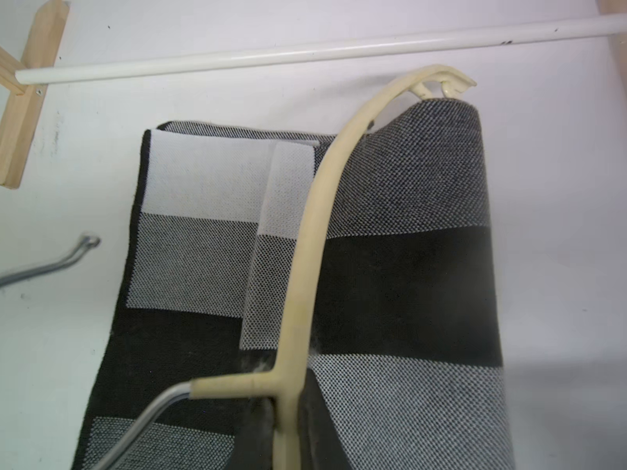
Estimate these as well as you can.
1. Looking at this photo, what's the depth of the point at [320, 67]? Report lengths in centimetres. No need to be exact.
The camera sees the point at [320, 67] at a depth of 26 centimetres.
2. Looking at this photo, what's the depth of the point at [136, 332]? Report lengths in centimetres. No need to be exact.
The camera sees the point at [136, 332] at a depth of 20 centimetres.
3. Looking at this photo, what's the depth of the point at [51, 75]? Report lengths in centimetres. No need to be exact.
The camera sees the point at [51, 75] at a depth of 25 centimetres.
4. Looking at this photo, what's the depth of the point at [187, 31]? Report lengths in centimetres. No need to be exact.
The camera sees the point at [187, 31] at a depth of 28 centimetres.
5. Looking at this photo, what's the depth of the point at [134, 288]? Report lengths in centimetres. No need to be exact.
The camera sees the point at [134, 288] at a depth of 21 centimetres.
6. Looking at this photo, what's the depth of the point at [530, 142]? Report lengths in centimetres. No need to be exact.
The camera sees the point at [530, 142] at a depth of 23 centimetres.
